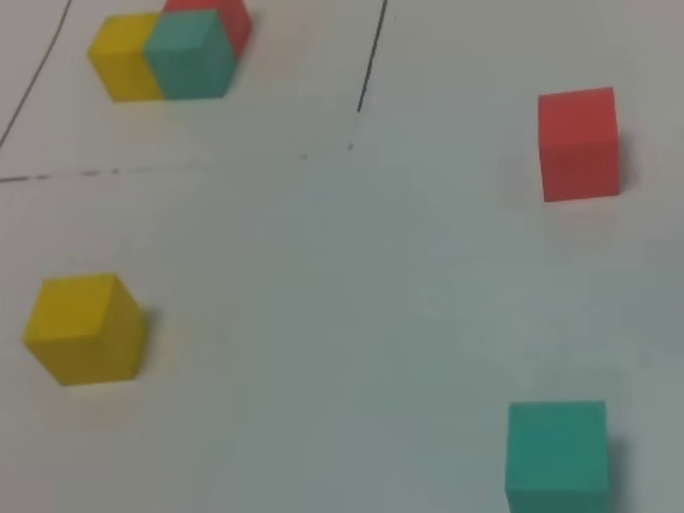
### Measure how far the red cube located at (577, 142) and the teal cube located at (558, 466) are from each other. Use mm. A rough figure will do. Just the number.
187

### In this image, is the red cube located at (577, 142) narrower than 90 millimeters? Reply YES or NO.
YES.

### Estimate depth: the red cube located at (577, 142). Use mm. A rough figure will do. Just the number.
465

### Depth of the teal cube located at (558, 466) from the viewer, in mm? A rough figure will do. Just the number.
363

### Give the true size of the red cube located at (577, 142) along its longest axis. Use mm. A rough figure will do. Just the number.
56

